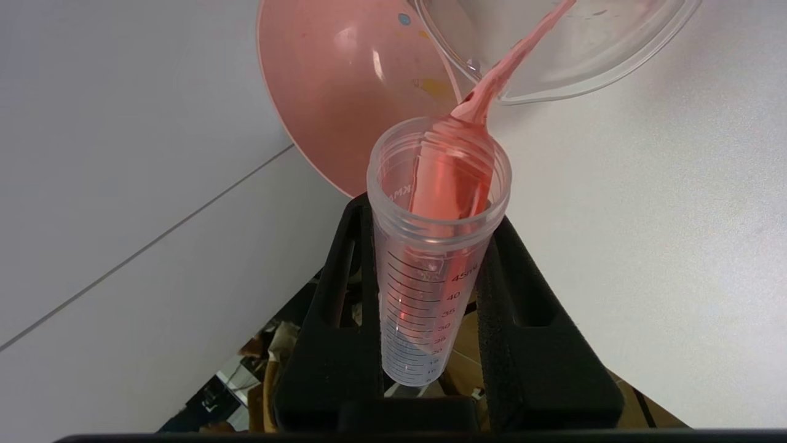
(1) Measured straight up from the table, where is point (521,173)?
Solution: Roughly 0.0 cm.
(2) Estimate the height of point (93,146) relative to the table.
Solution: Roughly 17.8 cm.
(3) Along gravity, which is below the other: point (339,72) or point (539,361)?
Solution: Point (339,72).
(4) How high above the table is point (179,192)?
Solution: Roughly 13.8 cm.
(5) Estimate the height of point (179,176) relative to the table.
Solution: Roughly 13.3 cm.
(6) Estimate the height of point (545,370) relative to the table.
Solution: Roughly 18.9 cm.
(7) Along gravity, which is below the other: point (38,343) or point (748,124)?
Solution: Point (748,124).
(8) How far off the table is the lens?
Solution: Roughly 22.6 cm.
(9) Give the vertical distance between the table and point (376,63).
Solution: Roughly 1.9 cm.
